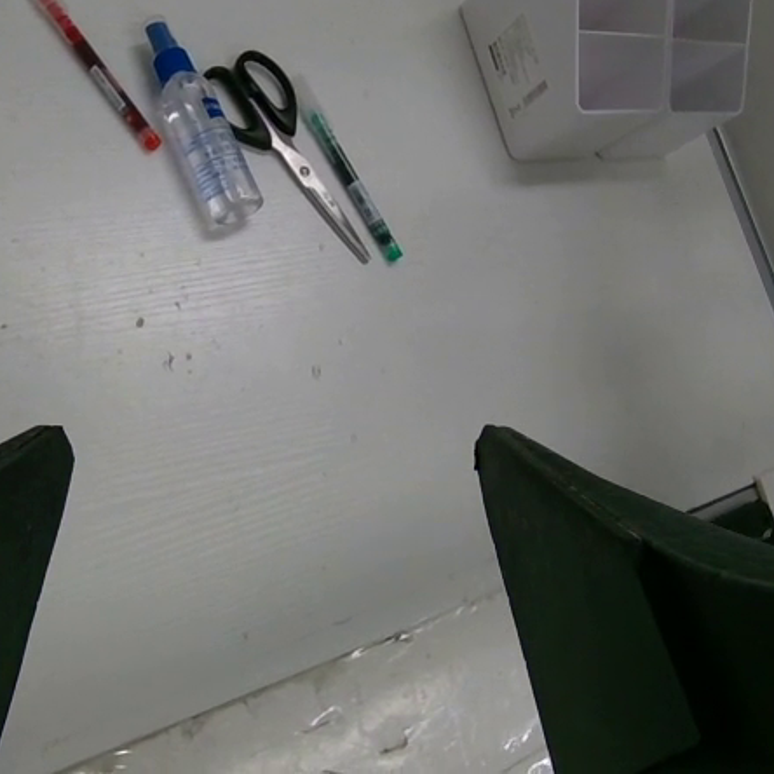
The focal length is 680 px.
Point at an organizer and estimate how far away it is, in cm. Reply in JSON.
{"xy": [611, 46], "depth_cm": 48.2}
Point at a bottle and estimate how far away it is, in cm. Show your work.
Pixel: (196, 128)
Edges: (148, 22), (238, 221)
Apparent size = √((238 − 148)² + (221 − 22)²) = 218 px
True size ≈ 13.2 cm
Distance from the camera = focal length × true size / apparent size = 680 × 13.2 / 218 = 41.2 cm
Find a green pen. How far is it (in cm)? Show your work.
Pixel: (312, 110)
Edges: (298, 87), (395, 261)
Apparent size = √((395 − 298)² + (261 − 87)²) = 199 px
True size ≈ 13.5 cm
Distance from the camera = focal length × true size / apparent size = 680 × 13.5 / 199 = 46.1 cm
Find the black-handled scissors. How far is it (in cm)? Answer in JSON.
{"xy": [269, 128], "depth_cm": 44.0}
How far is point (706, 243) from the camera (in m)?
0.60
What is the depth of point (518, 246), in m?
0.51
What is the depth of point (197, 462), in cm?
37.2
